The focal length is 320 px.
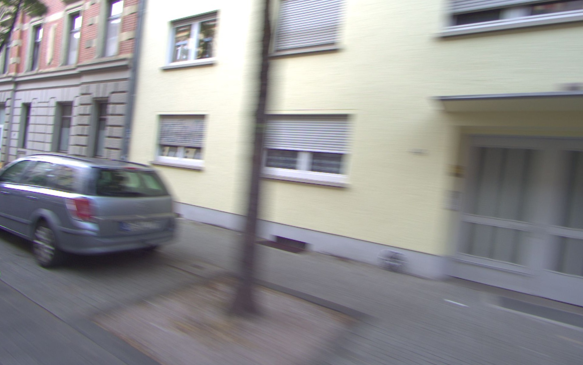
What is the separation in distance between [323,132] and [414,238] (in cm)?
286

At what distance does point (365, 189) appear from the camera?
20.8 ft

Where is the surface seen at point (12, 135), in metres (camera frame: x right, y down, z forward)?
(-13.57, -2.18, 15.78)

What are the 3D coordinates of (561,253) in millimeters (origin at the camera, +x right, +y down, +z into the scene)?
(4379, 1098, 5032)

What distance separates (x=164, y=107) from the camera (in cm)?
985

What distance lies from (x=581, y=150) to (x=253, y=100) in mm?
5324

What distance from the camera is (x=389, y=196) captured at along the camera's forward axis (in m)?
6.10

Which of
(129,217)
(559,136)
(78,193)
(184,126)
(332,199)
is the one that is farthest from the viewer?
(184,126)

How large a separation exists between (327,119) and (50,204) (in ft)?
16.6

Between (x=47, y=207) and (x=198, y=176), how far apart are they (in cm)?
474

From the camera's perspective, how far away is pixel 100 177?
4.20 m

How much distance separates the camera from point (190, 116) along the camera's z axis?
9.37 m

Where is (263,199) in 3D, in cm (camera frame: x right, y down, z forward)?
(-28, 17, 323)

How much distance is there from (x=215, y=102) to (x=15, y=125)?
1323 cm

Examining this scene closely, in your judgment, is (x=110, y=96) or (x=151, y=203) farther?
(x=110, y=96)

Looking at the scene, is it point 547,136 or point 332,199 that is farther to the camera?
point 332,199

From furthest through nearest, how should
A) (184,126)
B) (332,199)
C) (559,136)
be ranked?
(184,126), (332,199), (559,136)

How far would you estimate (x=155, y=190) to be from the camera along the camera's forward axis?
4947 millimetres

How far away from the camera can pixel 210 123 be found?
875cm

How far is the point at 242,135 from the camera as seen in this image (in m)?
8.12

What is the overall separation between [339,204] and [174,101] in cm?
608

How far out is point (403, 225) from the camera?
5925 mm

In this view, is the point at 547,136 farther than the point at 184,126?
No
